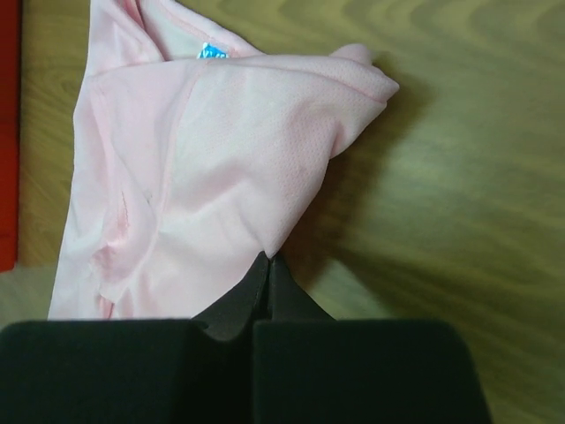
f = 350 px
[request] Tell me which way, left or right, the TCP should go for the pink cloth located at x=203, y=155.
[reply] In the photo, the pink cloth located at x=203, y=155 is found to the left of the gripper.
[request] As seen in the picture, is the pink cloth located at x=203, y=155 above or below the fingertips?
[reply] In the picture, the pink cloth located at x=203, y=155 is above the fingertips.
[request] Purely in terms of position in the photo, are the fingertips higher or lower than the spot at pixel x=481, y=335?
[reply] In the photo, the fingertips appear higher than the spot at pixel x=481, y=335.
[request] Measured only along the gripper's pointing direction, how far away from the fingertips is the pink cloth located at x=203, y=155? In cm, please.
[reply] Only counting the approach direction, the pink cloth located at x=203, y=155 is forward of the fingertip plane by 4.5 cm.
